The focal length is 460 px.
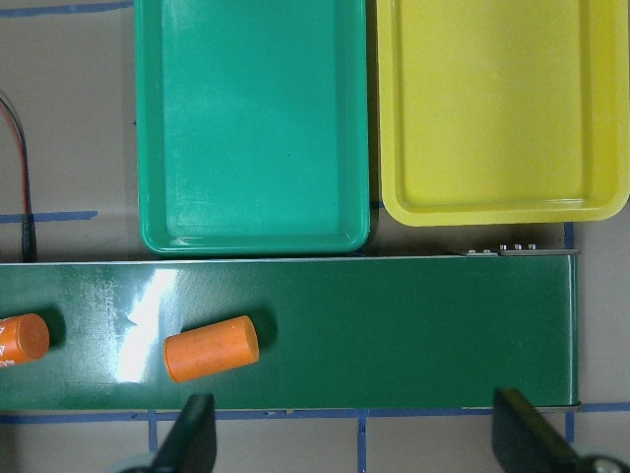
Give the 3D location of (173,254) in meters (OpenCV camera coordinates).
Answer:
(-0.158, 0.020, 0.505)

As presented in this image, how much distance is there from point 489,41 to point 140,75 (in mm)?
388

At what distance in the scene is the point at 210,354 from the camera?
43.8cm

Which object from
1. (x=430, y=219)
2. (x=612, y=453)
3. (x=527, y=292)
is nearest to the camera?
(x=527, y=292)

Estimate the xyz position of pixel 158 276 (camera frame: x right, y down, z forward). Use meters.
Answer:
(-0.159, 0.040, 0.461)

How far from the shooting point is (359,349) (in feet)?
1.497

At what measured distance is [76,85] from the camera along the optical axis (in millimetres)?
526

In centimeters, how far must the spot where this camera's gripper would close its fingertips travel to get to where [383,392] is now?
31.6

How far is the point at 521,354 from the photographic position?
1.484ft

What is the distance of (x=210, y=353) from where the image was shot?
1.438 feet

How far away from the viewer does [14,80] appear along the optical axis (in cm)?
52.8

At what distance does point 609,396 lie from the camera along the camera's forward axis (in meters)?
0.518

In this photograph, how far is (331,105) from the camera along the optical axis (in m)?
0.515

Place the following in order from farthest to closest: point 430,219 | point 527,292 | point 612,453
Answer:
point 612,453
point 430,219
point 527,292

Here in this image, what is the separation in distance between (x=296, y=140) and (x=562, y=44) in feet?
1.028

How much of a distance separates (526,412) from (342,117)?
16.88 inches

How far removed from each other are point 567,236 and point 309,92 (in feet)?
1.091

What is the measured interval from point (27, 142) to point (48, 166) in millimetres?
38

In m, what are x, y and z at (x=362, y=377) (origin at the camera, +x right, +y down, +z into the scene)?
(0.046, 0.141, 0.456)

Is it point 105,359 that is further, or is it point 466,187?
point 466,187

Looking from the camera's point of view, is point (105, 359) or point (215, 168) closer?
point (105, 359)

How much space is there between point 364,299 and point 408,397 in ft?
0.351

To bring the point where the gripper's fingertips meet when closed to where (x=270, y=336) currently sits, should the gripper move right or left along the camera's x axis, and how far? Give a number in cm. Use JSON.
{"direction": "left", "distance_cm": 5.9}

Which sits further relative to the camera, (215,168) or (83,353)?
(215,168)

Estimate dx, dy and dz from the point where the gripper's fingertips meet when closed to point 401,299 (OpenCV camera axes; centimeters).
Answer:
(7.2, 0.4, 29.4)

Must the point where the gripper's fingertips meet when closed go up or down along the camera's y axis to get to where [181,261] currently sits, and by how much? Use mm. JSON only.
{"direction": "up", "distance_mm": 32}

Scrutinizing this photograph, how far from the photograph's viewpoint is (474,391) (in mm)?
453
